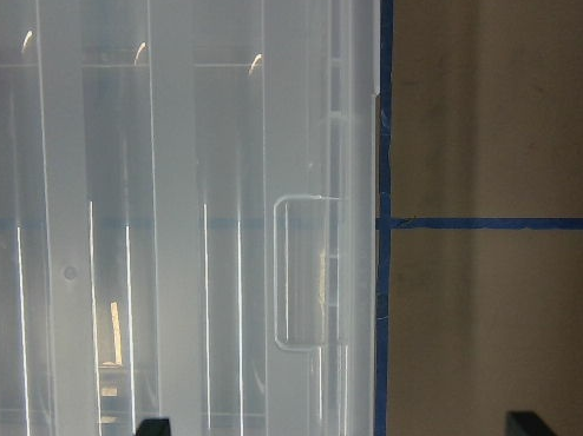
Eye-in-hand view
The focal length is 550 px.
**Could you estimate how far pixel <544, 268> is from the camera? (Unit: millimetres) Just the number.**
479

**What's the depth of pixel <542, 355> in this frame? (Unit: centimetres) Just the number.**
48.5

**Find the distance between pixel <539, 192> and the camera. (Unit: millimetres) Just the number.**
474

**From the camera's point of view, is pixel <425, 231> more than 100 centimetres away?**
no

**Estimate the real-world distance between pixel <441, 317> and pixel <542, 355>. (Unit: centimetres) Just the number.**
9.6

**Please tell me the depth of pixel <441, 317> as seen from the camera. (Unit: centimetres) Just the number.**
48.4

